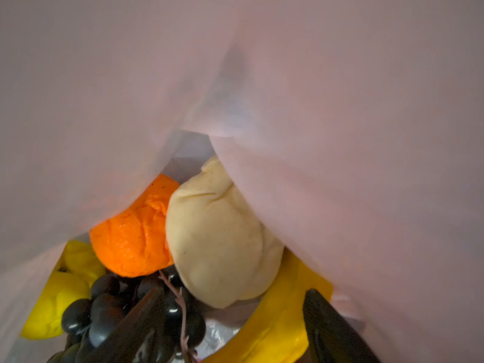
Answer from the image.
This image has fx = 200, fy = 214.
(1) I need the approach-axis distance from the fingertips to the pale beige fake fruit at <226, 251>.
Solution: ~1.5 cm
